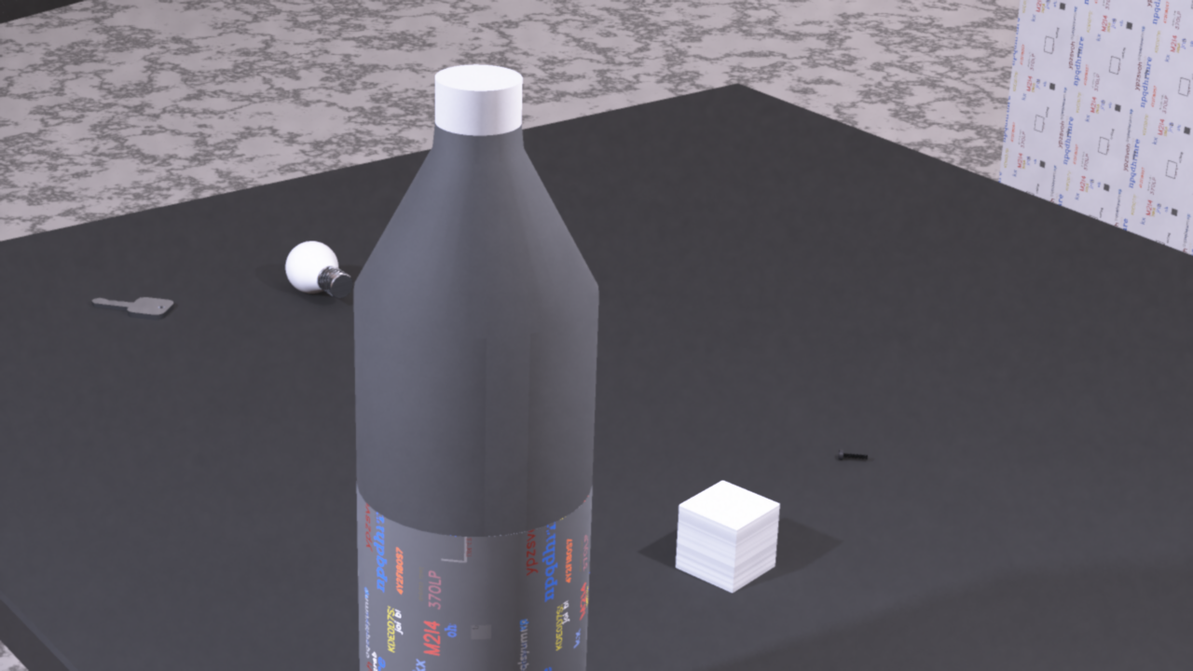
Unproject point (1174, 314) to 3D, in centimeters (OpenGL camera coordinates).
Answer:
(37.4, 1.4, -134.0)

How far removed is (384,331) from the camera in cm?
71.7

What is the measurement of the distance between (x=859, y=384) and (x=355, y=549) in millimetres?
347

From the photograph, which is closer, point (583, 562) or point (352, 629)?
point (583, 562)

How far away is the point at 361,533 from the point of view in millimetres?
769

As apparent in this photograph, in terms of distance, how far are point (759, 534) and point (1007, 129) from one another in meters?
1.919

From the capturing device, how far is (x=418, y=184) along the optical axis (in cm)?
72.0

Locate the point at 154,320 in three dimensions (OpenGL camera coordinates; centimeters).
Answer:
(-27.3, 0.9, -128.0)

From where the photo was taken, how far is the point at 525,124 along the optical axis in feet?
13.988

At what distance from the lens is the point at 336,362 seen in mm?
1233

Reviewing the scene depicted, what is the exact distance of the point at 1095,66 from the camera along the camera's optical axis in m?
2.685

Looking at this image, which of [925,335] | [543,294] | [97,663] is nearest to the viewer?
[543,294]

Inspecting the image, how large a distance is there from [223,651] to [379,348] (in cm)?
27.9

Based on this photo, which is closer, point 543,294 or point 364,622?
point 543,294

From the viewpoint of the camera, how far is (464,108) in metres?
0.703

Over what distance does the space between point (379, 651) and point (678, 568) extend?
279 millimetres

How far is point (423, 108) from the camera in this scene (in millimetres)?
4337
